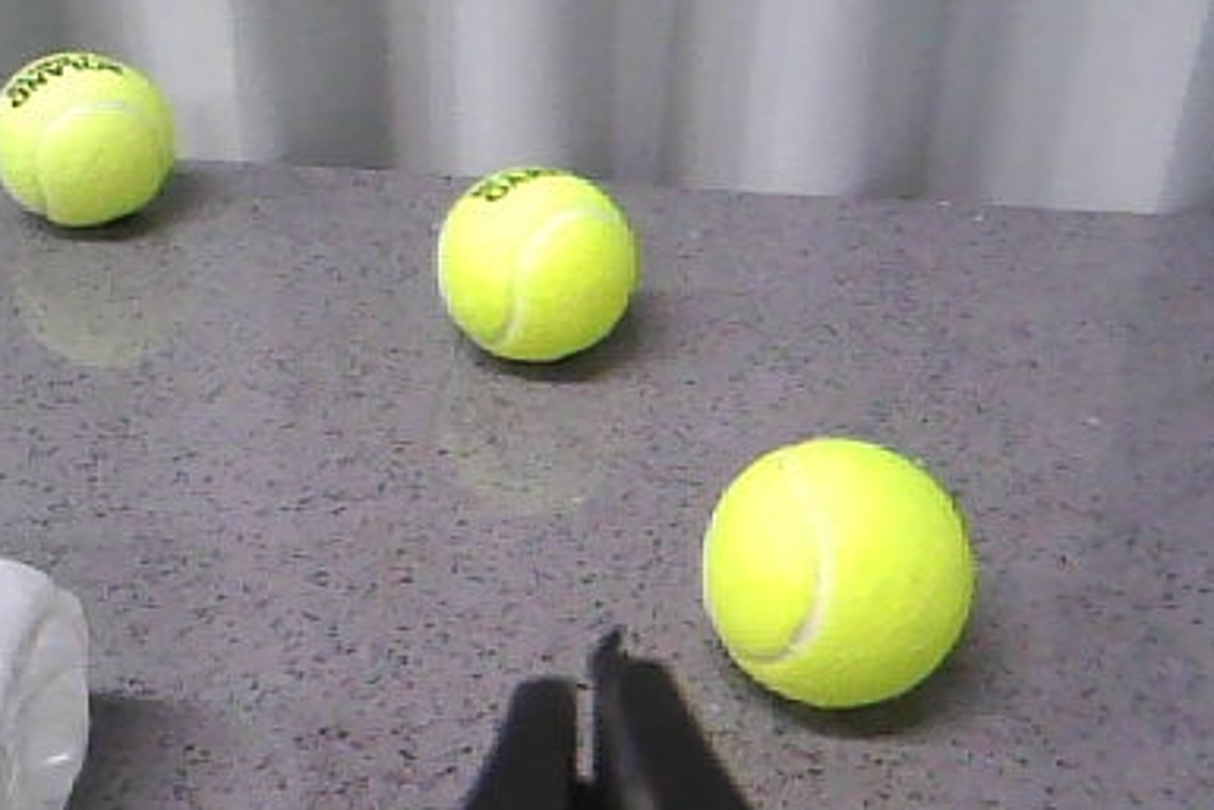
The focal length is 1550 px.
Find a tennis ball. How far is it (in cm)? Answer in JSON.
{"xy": [840, 568], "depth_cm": 36.6}
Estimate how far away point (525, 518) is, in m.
0.463
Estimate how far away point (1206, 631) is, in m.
0.429
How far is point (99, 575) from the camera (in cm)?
43.5
